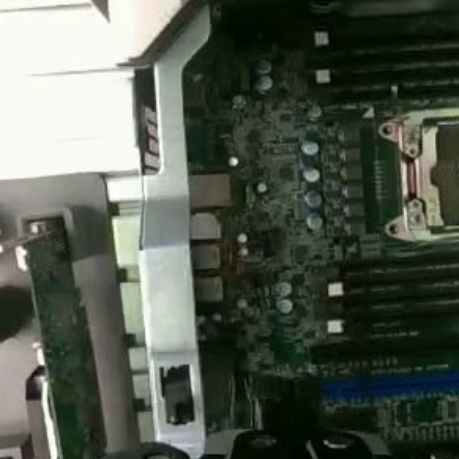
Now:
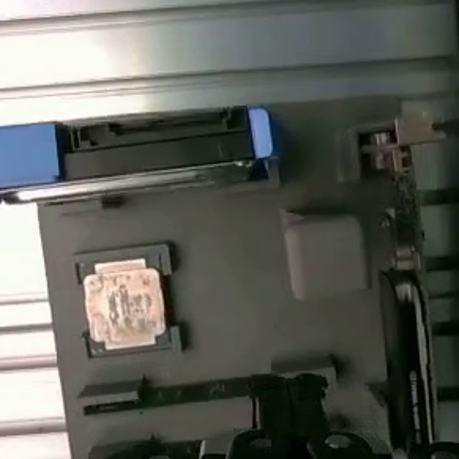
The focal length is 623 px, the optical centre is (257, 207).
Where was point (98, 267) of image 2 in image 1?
out of view
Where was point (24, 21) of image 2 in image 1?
out of view
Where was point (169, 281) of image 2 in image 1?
out of view
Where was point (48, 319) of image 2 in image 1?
out of view
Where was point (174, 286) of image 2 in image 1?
out of view
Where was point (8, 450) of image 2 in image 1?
out of view
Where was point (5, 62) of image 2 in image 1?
out of view
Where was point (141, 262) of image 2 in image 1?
out of view
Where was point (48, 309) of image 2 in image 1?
out of view
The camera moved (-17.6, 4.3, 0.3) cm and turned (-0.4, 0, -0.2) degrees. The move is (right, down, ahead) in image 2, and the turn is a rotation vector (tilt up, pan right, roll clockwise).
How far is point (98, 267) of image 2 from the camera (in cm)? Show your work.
Same point in image 1: out of view, so can't triangulate
Depth by eye ~ 34.9 cm
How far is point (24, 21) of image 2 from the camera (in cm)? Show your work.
Same point in image 1: out of view, so can't triangulate
Depth by eye ~ 36.5 cm
